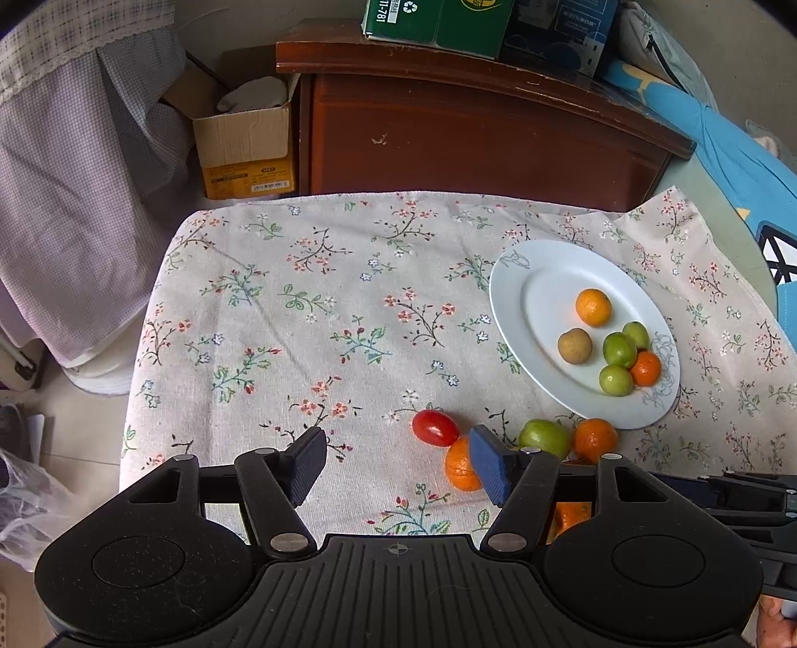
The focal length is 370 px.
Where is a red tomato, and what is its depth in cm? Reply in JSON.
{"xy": [435, 427], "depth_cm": 21.1}
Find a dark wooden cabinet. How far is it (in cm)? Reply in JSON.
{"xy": [473, 134], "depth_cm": 31.6}
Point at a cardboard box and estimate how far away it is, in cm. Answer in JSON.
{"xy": [244, 145], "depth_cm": 38.7}
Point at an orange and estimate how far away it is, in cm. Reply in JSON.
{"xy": [460, 471], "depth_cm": 19.3}
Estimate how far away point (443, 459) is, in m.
0.219
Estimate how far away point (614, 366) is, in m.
0.253
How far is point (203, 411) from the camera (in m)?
0.207
